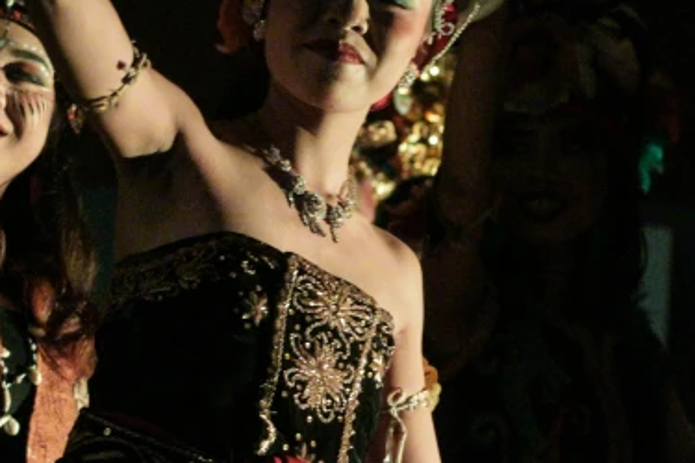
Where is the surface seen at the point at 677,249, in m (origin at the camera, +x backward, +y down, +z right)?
(-8.01, 0.04, 0.69)

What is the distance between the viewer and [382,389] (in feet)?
13.5

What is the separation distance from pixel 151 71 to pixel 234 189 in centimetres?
18

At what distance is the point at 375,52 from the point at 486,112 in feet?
6.69

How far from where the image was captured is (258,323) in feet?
12.0

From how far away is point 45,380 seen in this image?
5.00m

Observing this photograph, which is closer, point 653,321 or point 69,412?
point 69,412

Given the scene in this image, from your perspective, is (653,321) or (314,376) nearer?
(314,376)

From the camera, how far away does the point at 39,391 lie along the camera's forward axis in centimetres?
497

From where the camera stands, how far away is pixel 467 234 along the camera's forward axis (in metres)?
6.13

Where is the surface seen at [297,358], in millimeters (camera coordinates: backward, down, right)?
(-3695, 123, -49)

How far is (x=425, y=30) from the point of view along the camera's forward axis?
4.14 metres

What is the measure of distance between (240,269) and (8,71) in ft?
5.17

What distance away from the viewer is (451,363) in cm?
622

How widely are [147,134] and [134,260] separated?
0.14 meters

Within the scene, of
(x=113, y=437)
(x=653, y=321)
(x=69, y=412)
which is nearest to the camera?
(x=113, y=437)

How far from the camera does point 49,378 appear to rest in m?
5.01

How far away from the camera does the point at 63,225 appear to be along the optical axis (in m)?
5.44

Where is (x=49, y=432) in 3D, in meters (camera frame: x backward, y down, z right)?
(-4.94, 0.26, -0.39)

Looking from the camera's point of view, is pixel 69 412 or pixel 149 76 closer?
pixel 149 76

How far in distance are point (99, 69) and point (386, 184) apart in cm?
330

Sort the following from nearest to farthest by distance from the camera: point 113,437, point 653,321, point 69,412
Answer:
point 113,437 → point 69,412 → point 653,321

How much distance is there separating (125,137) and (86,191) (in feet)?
10.5
